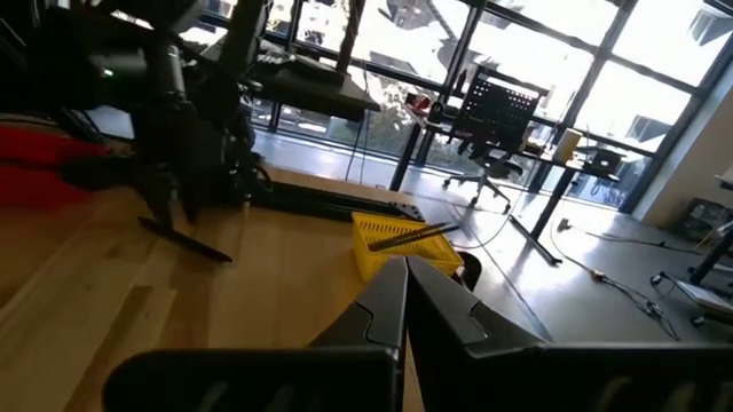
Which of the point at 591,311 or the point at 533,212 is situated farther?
the point at 533,212

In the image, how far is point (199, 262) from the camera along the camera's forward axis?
452mm

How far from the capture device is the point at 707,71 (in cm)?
407.0

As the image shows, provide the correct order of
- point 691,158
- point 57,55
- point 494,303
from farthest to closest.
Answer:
point 691,158 → point 494,303 → point 57,55

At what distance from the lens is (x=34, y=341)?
1.001ft

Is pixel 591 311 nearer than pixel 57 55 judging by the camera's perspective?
No

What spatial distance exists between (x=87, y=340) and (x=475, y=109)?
226.3cm

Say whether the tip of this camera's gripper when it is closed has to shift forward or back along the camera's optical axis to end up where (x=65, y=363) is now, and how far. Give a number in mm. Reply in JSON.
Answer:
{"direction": "forward", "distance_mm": 188}

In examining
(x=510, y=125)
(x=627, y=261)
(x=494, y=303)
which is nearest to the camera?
(x=494, y=303)

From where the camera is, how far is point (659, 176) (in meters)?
4.433

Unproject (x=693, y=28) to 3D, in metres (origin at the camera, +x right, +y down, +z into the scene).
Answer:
(3.347, -1.872, 3.854)

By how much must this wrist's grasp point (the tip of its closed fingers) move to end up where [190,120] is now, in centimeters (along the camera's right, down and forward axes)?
(-19.4, -10.5, 26.1)

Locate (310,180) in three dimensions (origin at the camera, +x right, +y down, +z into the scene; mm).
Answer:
(-129, -54, 765)

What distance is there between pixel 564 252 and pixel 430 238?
2.974 meters

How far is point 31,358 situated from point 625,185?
5.404 m

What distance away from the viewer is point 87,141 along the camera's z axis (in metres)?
0.520

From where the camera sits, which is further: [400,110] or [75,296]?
[400,110]

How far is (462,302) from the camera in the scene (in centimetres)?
7.4

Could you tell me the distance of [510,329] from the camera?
64 millimetres

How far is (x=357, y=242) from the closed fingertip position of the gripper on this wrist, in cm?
43.3

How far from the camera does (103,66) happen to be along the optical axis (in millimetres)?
297

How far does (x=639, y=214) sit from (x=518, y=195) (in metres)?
1.930

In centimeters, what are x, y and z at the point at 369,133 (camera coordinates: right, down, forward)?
(-4.2, -72.7, 368.3)

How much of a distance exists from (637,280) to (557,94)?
1.979 metres

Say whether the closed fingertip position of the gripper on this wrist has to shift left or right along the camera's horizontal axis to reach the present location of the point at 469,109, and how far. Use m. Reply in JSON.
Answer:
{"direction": "right", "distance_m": 0.575}

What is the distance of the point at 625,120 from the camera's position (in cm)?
417.5

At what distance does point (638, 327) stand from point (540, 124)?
2.296m
